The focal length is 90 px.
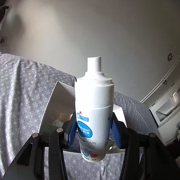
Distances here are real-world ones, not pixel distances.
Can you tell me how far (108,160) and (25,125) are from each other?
34.0 cm

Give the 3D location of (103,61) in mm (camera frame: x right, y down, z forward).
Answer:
(180, -385, 1108)

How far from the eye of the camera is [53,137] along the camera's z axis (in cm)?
6.4

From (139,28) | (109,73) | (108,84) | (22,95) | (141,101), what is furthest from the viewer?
(141,101)

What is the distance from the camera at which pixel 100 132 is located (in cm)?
9.1

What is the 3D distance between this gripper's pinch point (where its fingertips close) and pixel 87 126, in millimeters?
41

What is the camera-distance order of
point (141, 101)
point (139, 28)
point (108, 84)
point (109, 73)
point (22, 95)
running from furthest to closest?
1. point (141, 101)
2. point (109, 73)
3. point (139, 28)
4. point (22, 95)
5. point (108, 84)

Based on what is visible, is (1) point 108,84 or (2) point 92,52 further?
(2) point 92,52

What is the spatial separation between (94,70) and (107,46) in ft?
3.41

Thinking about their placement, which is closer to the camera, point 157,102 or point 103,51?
point 103,51

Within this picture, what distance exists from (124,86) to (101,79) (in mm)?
1540

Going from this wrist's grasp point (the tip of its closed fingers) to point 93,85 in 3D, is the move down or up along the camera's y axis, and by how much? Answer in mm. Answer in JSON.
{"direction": "up", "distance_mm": 41}

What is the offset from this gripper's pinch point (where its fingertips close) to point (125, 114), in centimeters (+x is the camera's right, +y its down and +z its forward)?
(23.5, 13.1, 39.5)

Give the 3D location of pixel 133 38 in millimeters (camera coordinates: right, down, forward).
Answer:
(574, -701, 879)

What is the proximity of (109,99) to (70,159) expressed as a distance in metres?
0.26

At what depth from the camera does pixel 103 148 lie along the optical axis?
0.10 m

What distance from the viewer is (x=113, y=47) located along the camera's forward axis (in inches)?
38.39

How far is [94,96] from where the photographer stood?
81 millimetres

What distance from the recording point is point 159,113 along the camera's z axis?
77.85 inches

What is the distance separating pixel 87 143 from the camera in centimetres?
9.6

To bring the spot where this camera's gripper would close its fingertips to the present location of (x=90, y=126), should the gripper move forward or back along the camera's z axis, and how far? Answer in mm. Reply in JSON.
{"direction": "back", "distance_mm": 41}

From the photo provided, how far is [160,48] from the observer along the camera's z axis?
37.49 inches

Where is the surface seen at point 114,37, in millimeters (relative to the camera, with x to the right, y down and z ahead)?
(296, -649, 879)

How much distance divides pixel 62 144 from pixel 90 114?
0.04 m

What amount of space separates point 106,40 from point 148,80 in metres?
1.17

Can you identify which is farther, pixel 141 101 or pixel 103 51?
pixel 141 101

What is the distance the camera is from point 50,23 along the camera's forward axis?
652mm
